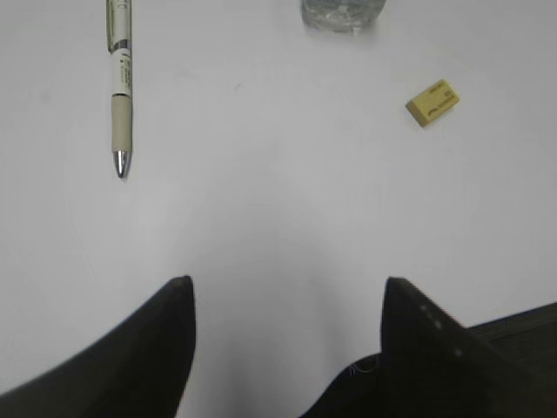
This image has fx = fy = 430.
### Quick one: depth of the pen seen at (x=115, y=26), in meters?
The depth is 0.291 meters.

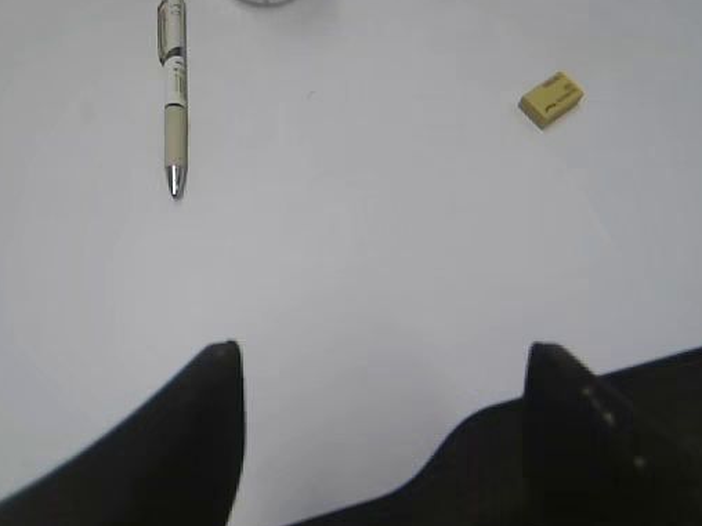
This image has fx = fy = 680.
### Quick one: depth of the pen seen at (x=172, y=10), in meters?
The depth is 0.408 meters.

